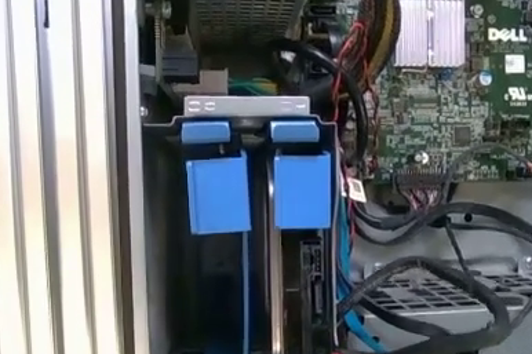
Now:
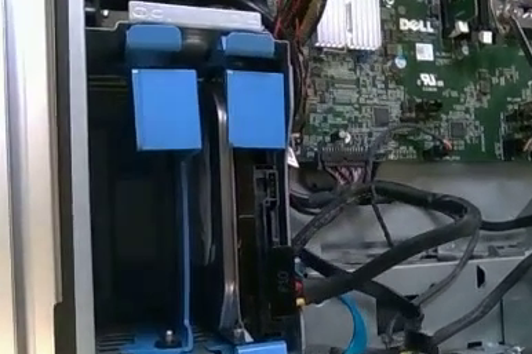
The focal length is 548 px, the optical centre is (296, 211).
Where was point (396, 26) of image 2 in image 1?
[484, 38]
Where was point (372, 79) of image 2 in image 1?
[454, 96]
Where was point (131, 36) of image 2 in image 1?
[185, 133]
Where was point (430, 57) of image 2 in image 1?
[521, 69]
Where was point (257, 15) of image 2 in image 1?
[305, 97]
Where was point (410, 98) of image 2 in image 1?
[495, 114]
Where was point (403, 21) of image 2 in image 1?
[492, 31]
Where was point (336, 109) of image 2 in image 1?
[415, 129]
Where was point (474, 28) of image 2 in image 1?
out of view
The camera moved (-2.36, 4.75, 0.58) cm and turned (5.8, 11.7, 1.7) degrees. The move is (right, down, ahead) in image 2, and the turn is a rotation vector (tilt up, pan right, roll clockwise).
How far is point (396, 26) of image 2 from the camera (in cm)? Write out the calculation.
In image 1: (484, 38)
Lens distortion: small
Corrected for the turn = (484, 38) rotated by (-5.8, -11.7, -1.7) degrees = (358, 100)
Disparity in y = 100 − 26 = 74 px
Pixels from centre = 100 − 211 = -111 px
Depth = (focal length × move down − pixels from centre × move ahead) / disparity = (548 × 4.75 − (-111) × 0.58) / 74 = (2603 − (-64.38)) / 74 = 2667.38 / 74 = 36.0 cm
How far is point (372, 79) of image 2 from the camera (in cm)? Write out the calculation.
In image 1: (454, 96)
Lens distortion: small
Corrected for the turn = (454, 96) rotated by (-5.8, -11.7, -1.7) degrees = (334, 153)
Disparity in y = 153 − 79 = 74 px
Pixels from centre = 153 − 211 = -58 px
Depth = (focal length × move down − pixels from centre × move ahead) / disparity = (548 × 4.75 − (-58) × 0.58) / 74 = (2603 − (-33.64)) / 74 = 2636.64 / 74 = 35.6 cm
